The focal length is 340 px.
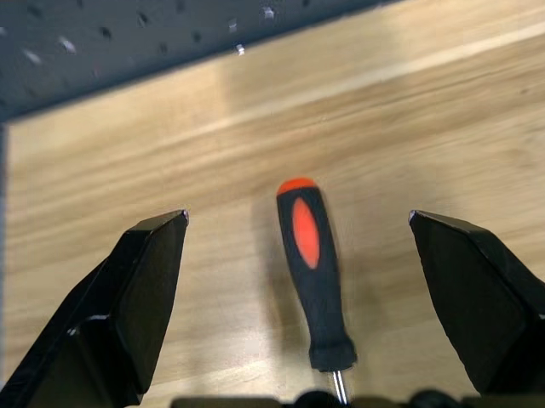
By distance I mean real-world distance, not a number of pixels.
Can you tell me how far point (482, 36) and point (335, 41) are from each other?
0.284ft

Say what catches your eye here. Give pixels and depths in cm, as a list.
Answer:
- screwdriver [312, 263]: 16.1 cm

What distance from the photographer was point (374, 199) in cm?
18.0

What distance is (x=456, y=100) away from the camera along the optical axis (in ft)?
0.614

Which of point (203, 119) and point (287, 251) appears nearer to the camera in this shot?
point (287, 251)

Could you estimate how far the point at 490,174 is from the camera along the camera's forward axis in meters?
0.171

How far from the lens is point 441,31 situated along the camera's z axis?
203mm

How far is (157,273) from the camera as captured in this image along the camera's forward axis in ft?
0.263

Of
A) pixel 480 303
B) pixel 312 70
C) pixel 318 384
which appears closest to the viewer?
pixel 480 303

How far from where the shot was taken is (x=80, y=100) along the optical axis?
0.248 m

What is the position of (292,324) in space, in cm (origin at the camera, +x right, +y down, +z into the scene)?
(1.0, 6.0, 16.9)

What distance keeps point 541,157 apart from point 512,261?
0.448 ft

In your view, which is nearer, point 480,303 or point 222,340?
point 480,303

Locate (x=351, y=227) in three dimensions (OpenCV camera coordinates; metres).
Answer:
(0.042, 0.012, 0.177)

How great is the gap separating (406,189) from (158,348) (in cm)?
14.5

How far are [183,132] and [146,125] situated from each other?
30mm

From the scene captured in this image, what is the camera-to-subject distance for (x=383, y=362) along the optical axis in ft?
0.509

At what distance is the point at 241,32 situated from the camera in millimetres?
233
